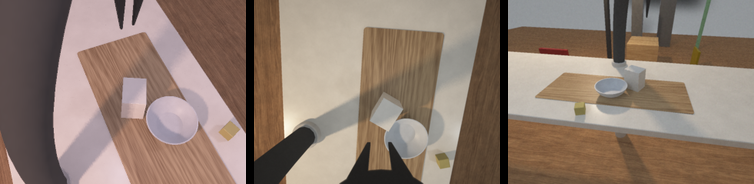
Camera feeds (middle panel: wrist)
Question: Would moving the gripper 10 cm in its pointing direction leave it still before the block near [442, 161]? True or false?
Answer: True

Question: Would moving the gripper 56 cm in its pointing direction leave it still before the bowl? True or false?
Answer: False

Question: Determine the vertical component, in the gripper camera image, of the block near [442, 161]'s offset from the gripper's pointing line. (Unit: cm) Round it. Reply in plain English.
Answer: From the hand camera's perspective, the block near [442, 161] is offset from the gripper centerline by 20 cm down.

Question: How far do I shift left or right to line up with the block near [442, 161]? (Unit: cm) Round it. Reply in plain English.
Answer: The left/right gap between the gripper fingers and the block near [442, 161] measures 21 cm to the right.

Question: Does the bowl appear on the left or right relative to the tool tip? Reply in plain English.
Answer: Measured against the claw, the bowl lies right.

